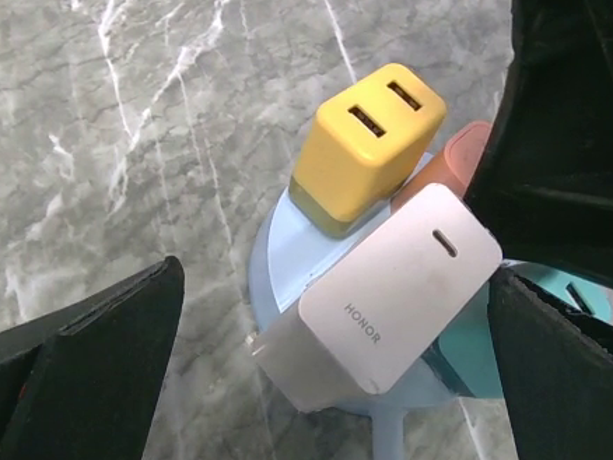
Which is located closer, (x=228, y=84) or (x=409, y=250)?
(x=409, y=250)

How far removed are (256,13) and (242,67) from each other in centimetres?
3.3

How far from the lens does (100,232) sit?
198 millimetres

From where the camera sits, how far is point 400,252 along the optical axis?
13.3 centimetres

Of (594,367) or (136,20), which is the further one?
(136,20)

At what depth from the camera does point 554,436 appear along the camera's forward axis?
0.10 m

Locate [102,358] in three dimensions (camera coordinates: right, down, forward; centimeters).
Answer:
(-3.8, 2.4, 10.6)

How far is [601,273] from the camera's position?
5.01 inches

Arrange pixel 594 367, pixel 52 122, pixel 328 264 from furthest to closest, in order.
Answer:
pixel 52 122 > pixel 328 264 > pixel 594 367

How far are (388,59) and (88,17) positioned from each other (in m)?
0.14

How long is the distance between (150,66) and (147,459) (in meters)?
0.15

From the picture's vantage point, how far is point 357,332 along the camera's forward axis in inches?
4.82

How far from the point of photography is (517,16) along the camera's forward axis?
0.10 m

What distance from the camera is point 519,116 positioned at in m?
0.12

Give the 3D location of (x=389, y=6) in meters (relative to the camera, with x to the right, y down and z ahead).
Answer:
(0.044, -0.119, 0.284)

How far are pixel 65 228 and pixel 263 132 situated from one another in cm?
8.5

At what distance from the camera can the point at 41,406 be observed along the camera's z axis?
0.09 metres

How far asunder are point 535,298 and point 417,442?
0.364ft

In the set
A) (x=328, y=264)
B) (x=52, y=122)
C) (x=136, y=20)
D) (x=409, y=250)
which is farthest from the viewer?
(x=136, y=20)

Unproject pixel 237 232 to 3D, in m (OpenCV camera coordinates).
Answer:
(-0.026, 0.001, 0.213)

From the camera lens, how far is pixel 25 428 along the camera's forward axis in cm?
8.3

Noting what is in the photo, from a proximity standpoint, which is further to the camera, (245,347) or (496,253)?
(245,347)

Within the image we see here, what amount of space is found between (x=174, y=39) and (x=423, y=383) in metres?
0.17
